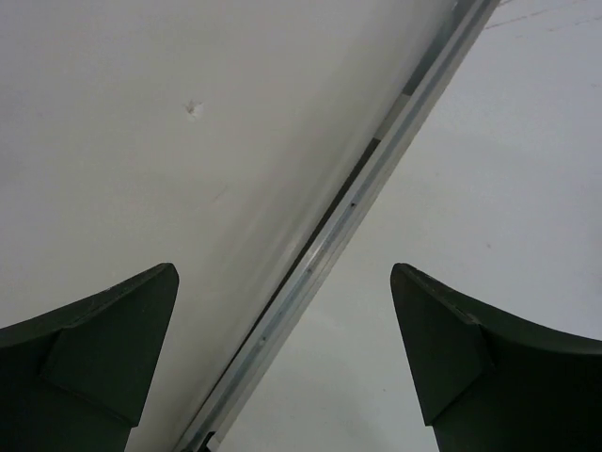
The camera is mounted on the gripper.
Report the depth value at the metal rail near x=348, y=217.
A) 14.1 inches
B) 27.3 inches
A
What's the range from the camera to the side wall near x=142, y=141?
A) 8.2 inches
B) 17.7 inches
A
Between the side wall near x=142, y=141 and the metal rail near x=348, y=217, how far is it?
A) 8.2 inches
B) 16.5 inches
A
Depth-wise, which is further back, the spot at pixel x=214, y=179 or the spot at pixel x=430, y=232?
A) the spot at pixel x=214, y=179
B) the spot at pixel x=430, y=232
B
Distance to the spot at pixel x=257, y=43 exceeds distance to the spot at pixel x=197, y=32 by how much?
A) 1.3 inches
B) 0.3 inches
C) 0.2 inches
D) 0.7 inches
A
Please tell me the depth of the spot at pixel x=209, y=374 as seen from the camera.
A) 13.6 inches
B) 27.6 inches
A
